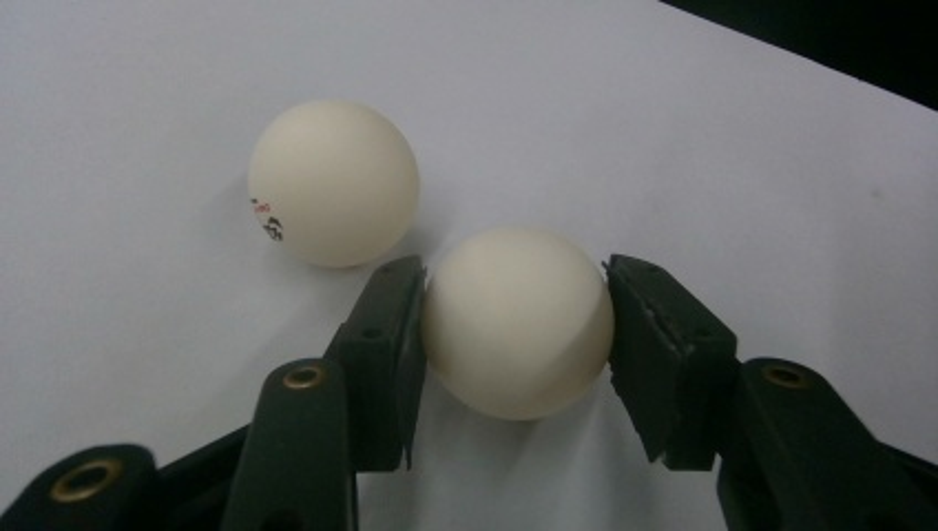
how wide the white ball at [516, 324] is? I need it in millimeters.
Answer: 32 mm.
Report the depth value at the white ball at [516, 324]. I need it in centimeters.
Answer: 7.4 cm.
